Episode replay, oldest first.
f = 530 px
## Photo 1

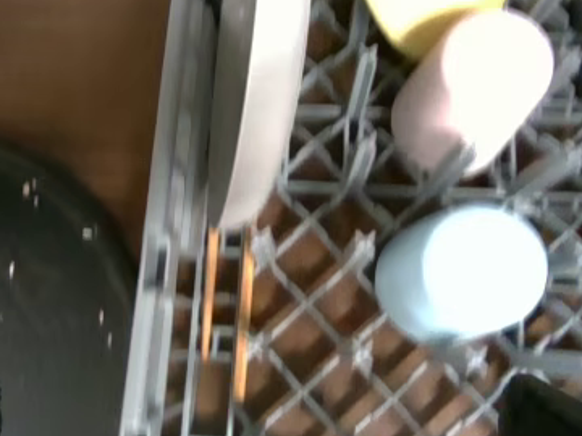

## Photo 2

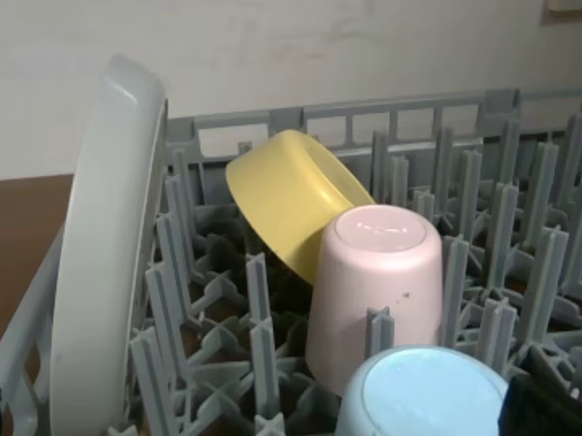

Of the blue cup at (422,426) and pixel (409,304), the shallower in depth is the blue cup at (422,426).
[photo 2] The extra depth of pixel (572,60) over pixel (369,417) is 45.2 centimeters.
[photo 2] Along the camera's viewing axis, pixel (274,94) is 60.3 centimeters out.
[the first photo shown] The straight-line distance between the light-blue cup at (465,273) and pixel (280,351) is 14.3 centimeters.
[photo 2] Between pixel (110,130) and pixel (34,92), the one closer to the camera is pixel (110,130).
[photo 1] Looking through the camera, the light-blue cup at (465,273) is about 25.0 centimeters away.
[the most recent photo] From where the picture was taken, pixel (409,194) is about 48.9 centimeters away.
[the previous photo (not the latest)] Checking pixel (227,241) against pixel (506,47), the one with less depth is pixel (506,47).
